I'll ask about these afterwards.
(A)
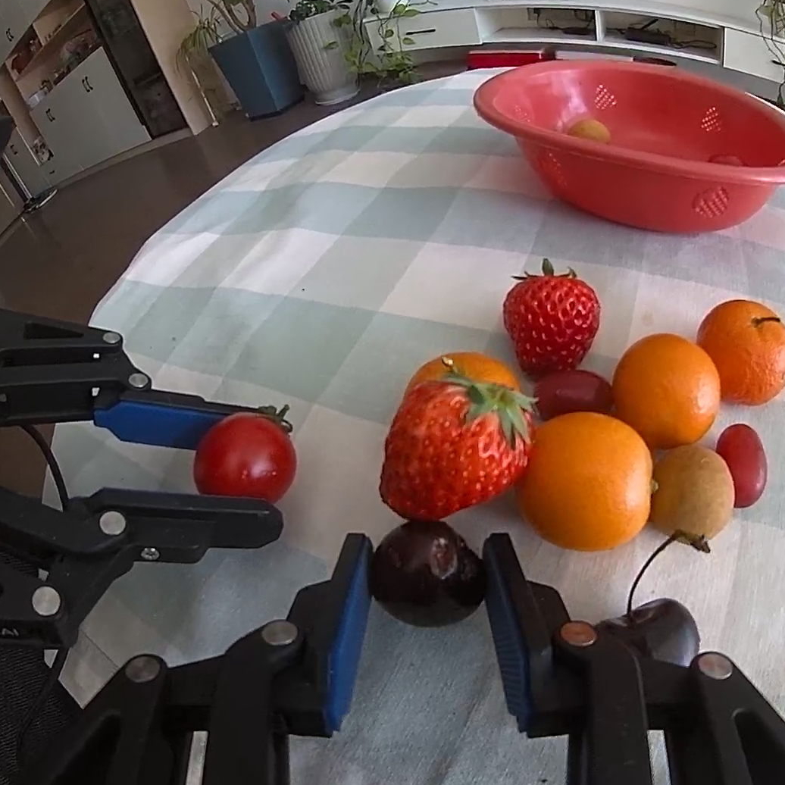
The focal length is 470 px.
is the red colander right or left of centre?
Right

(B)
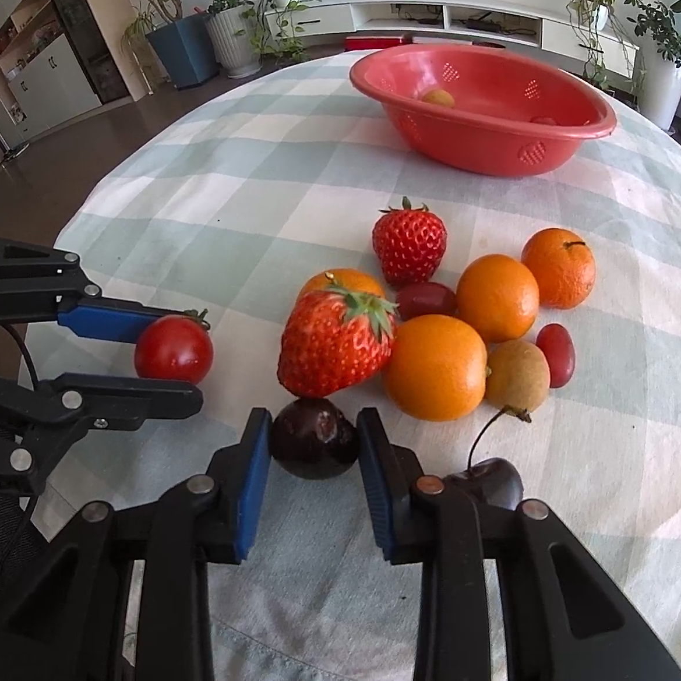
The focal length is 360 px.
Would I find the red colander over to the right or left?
Right

